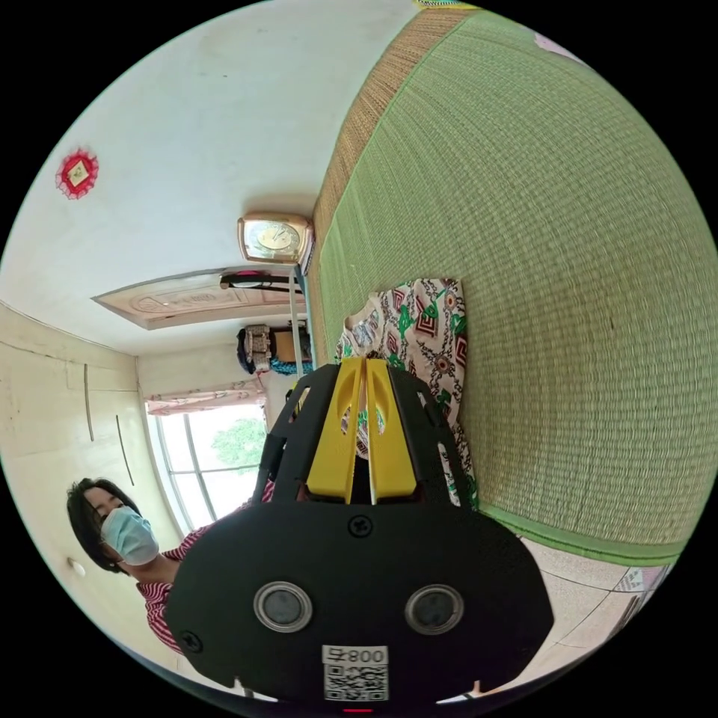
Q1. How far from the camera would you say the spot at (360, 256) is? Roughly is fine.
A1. The camera is 55 cm from the spot at (360, 256).

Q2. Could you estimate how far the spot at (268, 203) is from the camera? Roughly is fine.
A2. Estimated at 83 cm.

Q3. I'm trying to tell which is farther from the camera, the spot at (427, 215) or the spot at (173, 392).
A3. The spot at (173, 392) is the more distant one.

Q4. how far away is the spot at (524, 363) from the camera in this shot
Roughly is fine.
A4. Maybe 19 cm.

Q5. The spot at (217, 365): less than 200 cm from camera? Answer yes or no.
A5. no

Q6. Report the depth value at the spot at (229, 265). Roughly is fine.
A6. 128 cm, roughly.

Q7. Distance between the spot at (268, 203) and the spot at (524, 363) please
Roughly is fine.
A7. The distance is about 123 cm.

